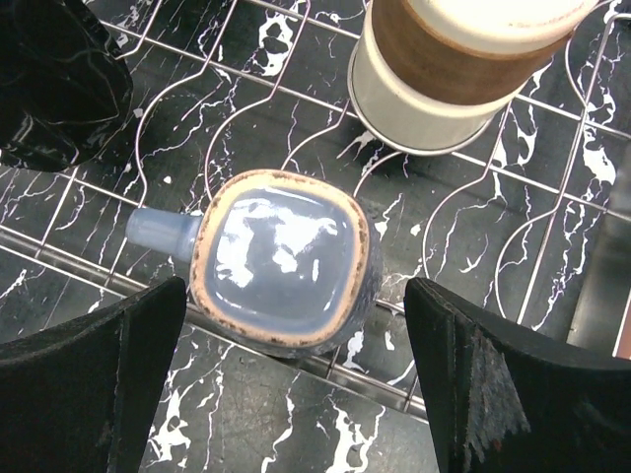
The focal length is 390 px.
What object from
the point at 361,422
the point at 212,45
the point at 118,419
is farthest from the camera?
the point at 212,45

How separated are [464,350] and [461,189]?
0.162m

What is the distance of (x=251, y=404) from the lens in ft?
0.737

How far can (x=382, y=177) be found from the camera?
0.782 ft

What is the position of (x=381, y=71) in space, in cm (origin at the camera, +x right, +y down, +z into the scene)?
(2.5, -6.6, 15.1)

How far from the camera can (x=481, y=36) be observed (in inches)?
4.42

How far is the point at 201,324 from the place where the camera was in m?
0.230

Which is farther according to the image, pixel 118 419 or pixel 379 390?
pixel 379 390

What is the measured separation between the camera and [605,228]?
233 mm

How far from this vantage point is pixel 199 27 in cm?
25.1

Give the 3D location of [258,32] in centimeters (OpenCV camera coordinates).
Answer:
(-3.7, -13.5, 25.0)

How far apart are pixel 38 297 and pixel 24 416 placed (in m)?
0.208

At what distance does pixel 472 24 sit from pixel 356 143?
132 mm

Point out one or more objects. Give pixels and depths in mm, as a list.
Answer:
- small grey cup (281, 261): 95 mm
- black cup (54, 79): 152 mm
- brownish cup (463, 59): 120 mm

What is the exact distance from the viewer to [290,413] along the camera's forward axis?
0.734ft

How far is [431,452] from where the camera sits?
0.723 ft

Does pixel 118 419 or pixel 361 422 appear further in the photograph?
pixel 361 422

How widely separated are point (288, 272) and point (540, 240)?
0.198 metres
